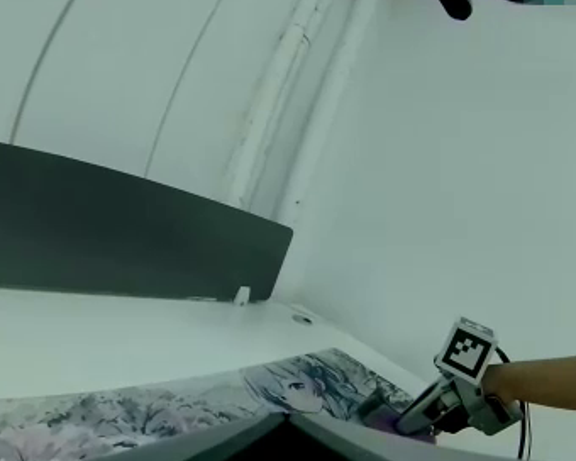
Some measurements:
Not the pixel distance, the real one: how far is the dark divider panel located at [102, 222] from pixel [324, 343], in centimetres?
About 58.8 cm.

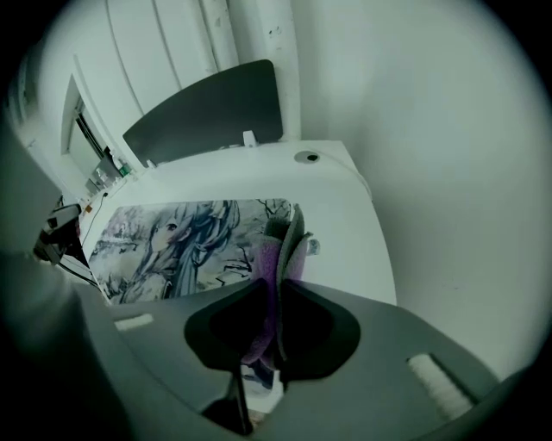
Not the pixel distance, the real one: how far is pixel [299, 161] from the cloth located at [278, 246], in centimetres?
About 27.3 cm.

